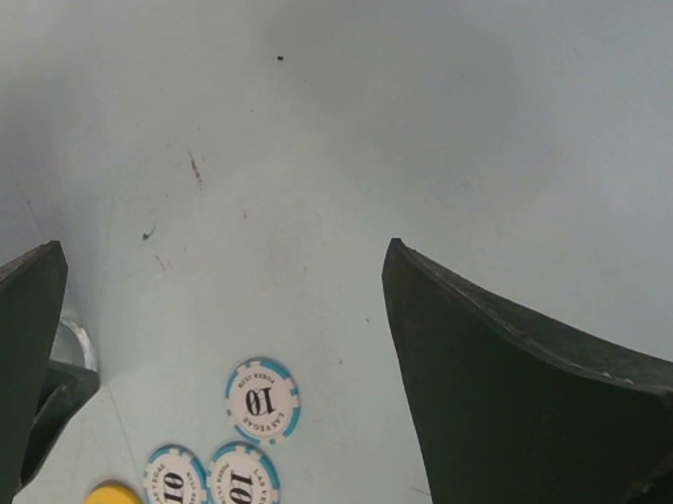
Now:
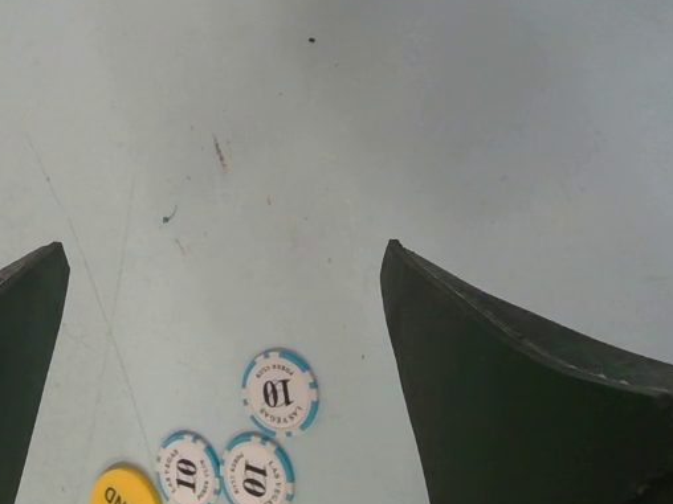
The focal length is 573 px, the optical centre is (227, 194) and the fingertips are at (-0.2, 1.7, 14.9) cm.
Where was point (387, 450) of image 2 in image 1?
[368, 452]
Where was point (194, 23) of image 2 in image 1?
[166, 45]
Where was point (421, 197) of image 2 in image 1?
[390, 205]
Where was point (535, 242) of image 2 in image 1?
[498, 243]
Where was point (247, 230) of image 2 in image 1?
[224, 244]
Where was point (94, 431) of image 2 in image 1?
[81, 450]
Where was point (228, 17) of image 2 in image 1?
[199, 39]
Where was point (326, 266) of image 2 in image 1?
[302, 275]
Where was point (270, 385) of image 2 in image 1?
[252, 394]
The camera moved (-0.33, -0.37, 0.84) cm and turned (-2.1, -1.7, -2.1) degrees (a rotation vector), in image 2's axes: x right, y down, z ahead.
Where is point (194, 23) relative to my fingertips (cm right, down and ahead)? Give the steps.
Match in image 1: (166, 45)
Lens distortion: small
Corrected for the turn = (166, 45) rotated by (2.1, 1.7, 2.1) degrees = (189, 21)
Disparity in x = 189 - 194 = -5 px, too small to triangulate
Estimated depth ≈ 33.0 cm
Right of the camera = (x - centre x) · depth / focal length = (194 - 227) · 33.0 / 573 = -1.9 cm
Down from the camera = (y - centre y) · depth / focal length = (23 - 194) · 33.0 / 573 = -9.8 cm
From the fingertips = (right, down, depth) - fingertips = (-1.9, -9.8, 33.0) - (-0.2, 1.7, 14.9) = (-1.7, -11.5, 18.1) cm
Would the fingertips close on that exact spot? no
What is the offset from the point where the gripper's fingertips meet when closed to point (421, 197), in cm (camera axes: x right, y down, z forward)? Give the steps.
Match in image 1: (390, 205)
Lens distortion: small
Corrected for the turn = (390, 205) rotated by (2.1, 1.7, 2.1) degrees = (408, 190)
Disparity in x = 408 - 421 = -13 px
Pixels from centre = 408 - 227 = 181 px
Depth = (focal length · move right - pixels from centre · move ahead) / disparity = (573 · (-0.33) - 181 · 0.84) / (-13) = (-189.09 - 152.04) / (-13) = -341.13 / (-13) = 26.2 cm
Right of the camera = (x - centre x) · depth / focal length = (421 - 227) · 26.2 / 573 = 8.9 cm
Down from the camera = (y - centre y) · depth / focal length = (197 - 194) · 26.2 / 573 = 0.1 cm
From the fingertips = (right, down, depth) - fingertips = (8.9, 0.1, 26.2) - (-0.2, 1.7, 14.9) = (9.1, -1.6, 11.3) cm
Would the fingertips close on that exact spot? no
